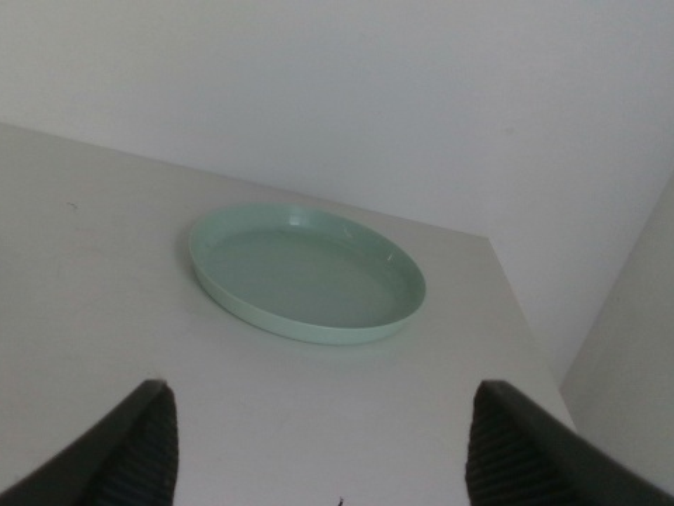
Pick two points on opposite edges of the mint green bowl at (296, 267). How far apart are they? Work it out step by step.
Real size ≈ 18.1 cm
Edge pixels: (190, 245), (422, 303)
Size in pixels = √((422 - 190)² + (303 - 245)²) = 239 px
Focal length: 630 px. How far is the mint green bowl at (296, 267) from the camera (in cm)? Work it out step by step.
Distance = focal length · real size / size in pixels = 630 · 18.1 / 239 = 47.7 cm
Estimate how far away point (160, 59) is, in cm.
60.4
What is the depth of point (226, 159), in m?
0.65
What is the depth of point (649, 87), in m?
0.59
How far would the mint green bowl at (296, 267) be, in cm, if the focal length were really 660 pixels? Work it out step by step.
Distance = focal length · real size / size in pixels = 660 · 18.1 / 239 = 50.0 cm
